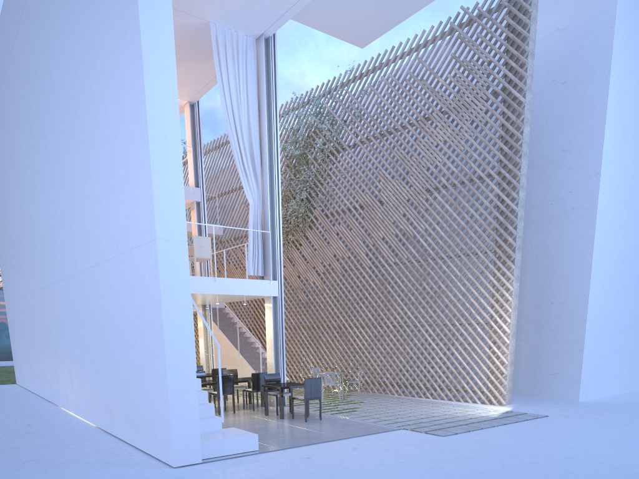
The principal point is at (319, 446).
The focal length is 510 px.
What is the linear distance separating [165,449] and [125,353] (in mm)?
905

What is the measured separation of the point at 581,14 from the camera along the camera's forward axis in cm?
548

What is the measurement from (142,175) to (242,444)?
177 centimetres

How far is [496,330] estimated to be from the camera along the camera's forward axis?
567 centimetres

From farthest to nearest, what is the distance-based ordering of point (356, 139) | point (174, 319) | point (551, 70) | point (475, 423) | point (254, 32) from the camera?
point (356, 139) → point (551, 70) → point (254, 32) → point (475, 423) → point (174, 319)

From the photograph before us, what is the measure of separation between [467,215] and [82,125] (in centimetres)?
390

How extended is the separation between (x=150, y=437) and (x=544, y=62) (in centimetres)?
615

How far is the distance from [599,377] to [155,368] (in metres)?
5.39

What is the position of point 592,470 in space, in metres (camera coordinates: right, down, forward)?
(1.66, 0.15, 3.12)

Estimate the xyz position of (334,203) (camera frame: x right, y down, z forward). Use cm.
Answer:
(20, -336, 712)

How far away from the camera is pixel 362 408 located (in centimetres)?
567

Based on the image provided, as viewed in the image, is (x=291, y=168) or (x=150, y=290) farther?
(x=291, y=168)

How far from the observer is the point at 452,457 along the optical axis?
11.4 ft

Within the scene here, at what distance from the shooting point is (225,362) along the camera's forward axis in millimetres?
8735

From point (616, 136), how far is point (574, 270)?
1427 mm

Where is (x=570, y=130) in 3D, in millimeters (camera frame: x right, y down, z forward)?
(2800, -3532, 5739)

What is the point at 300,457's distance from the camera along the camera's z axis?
3.55m

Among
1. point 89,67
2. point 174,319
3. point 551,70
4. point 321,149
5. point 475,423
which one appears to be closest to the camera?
point 174,319

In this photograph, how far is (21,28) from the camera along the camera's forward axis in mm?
5012

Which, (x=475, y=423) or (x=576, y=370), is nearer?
(x=475, y=423)

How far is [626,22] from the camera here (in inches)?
211

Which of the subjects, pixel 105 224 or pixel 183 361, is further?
pixel 105 224

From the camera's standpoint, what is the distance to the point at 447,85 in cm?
565
